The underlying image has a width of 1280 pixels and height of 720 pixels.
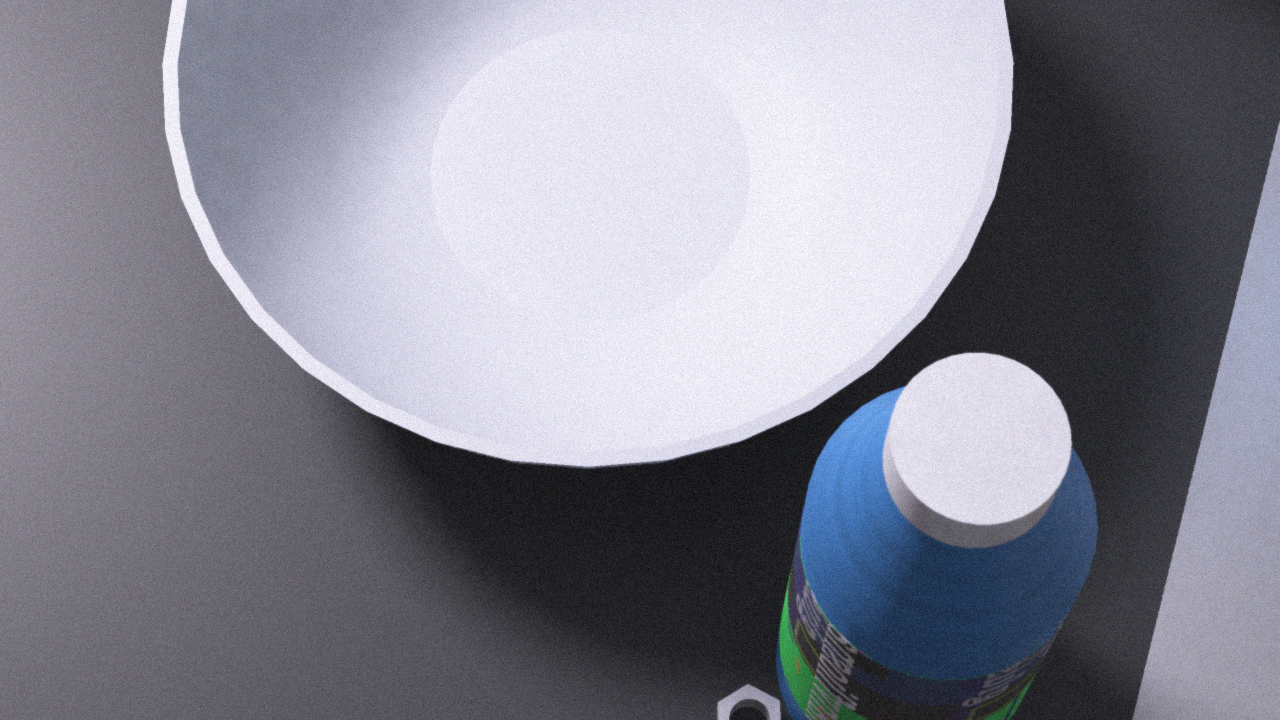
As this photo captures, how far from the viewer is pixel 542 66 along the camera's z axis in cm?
65.7

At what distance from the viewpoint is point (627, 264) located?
2.100 feet

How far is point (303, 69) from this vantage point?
0.636 m

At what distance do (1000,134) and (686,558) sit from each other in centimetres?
11.2

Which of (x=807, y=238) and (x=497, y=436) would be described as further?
(x=807, y=238)

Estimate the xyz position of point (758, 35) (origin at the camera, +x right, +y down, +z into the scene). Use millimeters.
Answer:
(27, -73, 656)

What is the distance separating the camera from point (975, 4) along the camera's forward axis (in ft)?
1.996

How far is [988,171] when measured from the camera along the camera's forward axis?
23.19 inches

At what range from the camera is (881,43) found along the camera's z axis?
2.090 feet

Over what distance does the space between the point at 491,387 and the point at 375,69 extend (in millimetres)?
82

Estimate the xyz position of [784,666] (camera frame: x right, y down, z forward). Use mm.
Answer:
(29, 63, 593)

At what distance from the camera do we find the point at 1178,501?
62.6cm

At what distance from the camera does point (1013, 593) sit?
0.501 m

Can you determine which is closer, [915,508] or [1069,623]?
[915,508]

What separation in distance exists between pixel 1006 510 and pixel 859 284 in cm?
14.9

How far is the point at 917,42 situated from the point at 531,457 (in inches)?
5.29

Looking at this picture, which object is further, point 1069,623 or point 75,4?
point 75,4
